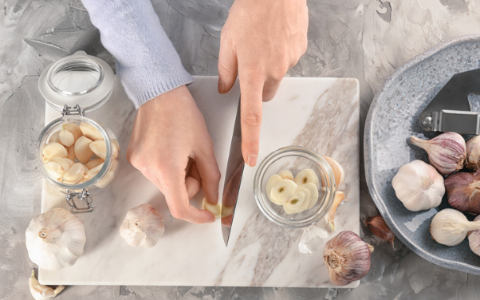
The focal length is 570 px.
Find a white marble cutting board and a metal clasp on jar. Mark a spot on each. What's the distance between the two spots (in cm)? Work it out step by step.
White marble cutting board: pixel (252, 230), depth ~ 55.0 cm
Metal clasp on jar: pixel (83, 199), depth ~ 53.7 cm
Offset in the image plane ~ 16.2 cm
Depth offset = 55.0 - 53.7 = 1.3 cm
Total distance = sqrt(offset in the image plane**2 + depth offset**2) = sqrt(16.2**2 + 1.3**2) = 16.3 cm
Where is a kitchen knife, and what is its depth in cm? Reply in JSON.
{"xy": [231, 179], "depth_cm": 50.8}
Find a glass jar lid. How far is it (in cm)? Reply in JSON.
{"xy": [76, 82], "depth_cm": 54.5}
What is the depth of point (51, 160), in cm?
48.8
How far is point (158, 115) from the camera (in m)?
0.53
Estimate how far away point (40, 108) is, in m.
0.58
